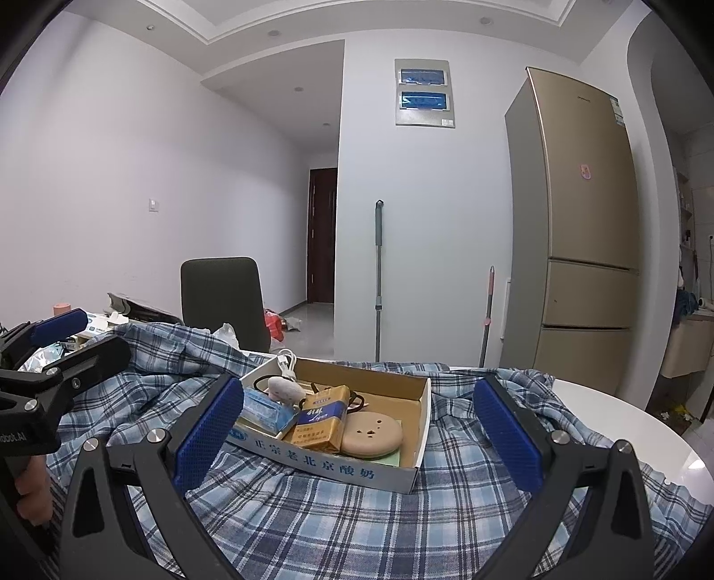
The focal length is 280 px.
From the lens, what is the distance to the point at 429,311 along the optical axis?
4.635 feet

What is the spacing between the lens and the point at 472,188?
1.26m

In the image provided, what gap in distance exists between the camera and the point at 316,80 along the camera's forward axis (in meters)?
1.84

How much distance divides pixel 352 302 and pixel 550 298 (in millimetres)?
996

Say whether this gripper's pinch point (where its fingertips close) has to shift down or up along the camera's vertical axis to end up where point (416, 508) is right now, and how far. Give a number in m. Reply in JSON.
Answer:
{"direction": "down", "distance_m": 0.152}

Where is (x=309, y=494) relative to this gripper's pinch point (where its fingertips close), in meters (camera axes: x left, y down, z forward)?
(0.043, 0.145, 0.075)

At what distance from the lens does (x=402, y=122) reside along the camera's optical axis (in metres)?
1.27

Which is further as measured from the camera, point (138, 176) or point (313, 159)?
point (313, 159)

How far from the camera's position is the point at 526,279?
105.4 cm

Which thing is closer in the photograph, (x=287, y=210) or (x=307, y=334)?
(x=307, y=334)

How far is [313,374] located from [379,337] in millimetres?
1087

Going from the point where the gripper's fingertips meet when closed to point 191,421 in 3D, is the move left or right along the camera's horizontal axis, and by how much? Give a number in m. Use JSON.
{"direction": "left", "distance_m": 0.056}

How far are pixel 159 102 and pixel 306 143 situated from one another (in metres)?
2.66

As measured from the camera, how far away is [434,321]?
141.5 centimetres

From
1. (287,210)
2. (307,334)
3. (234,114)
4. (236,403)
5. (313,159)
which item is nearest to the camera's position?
(236,403)

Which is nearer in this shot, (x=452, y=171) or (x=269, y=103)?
(x=452, y=171)

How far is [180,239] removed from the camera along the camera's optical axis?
1758mm

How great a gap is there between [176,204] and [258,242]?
128.4 cm

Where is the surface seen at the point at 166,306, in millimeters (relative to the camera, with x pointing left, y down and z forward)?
(1394, 60, 1671)

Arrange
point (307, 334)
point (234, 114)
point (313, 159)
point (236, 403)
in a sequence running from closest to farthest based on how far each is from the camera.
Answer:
point (236, 403) < point (234, 114) < point (307, 334) < point (313, 159)

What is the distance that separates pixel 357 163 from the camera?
137.5 centimetres

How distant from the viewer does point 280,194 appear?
3289 millimetres

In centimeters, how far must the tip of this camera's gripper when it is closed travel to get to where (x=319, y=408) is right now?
18.8

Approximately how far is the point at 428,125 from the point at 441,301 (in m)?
0.98

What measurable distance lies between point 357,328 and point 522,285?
0.89 metres

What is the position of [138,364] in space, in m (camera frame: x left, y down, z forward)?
(0.357, 0.109, 0.336)

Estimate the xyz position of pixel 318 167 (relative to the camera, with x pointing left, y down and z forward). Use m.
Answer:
(0.590, -2.091, 4.019)
